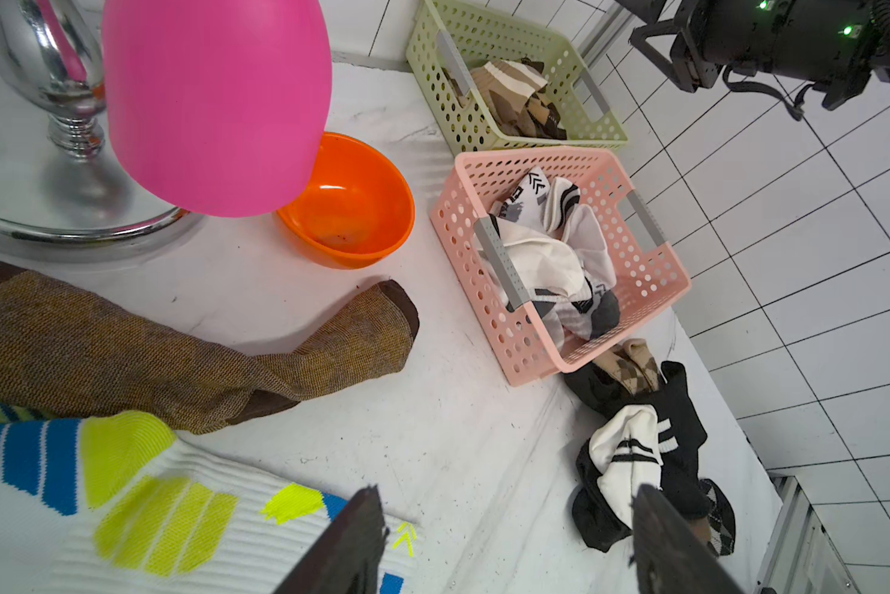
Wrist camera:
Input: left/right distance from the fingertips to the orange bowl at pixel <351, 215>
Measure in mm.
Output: 127 left
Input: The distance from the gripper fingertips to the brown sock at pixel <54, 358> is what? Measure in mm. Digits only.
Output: 248
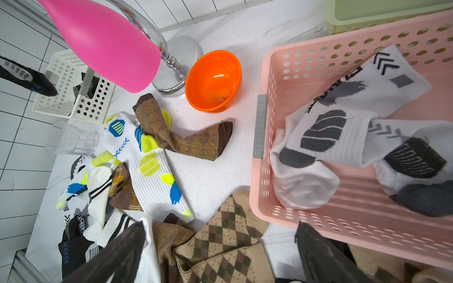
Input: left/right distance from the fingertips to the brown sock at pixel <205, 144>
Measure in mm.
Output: 29 left
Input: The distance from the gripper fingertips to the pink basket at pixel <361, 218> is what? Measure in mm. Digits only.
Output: 215
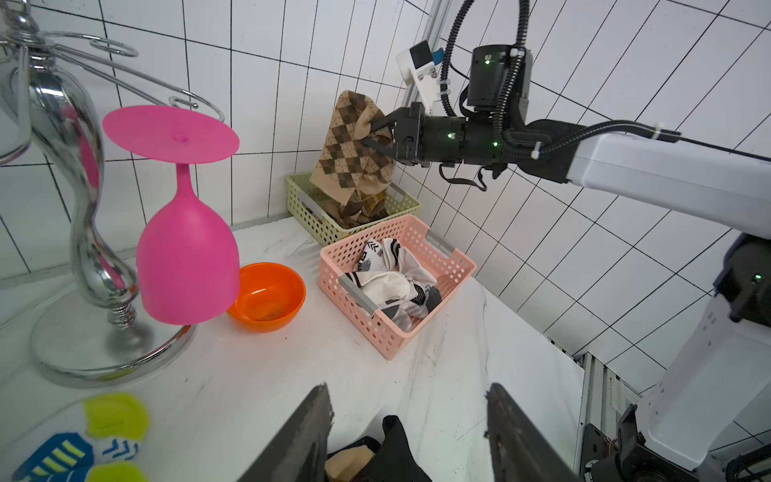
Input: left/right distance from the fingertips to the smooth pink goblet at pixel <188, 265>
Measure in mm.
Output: 180 left
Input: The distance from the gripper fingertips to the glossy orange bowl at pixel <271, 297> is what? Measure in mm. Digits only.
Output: 402
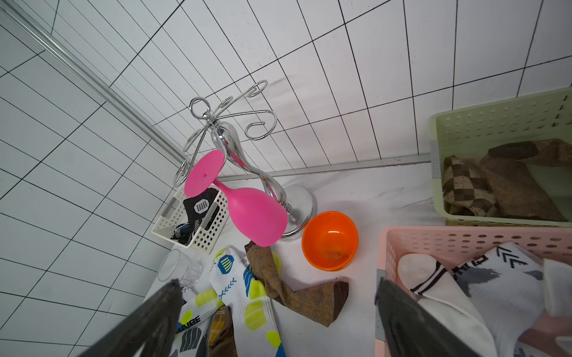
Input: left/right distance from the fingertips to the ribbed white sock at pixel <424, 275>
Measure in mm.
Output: 227 right
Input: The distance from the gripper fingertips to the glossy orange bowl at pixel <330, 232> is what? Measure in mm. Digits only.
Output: 356
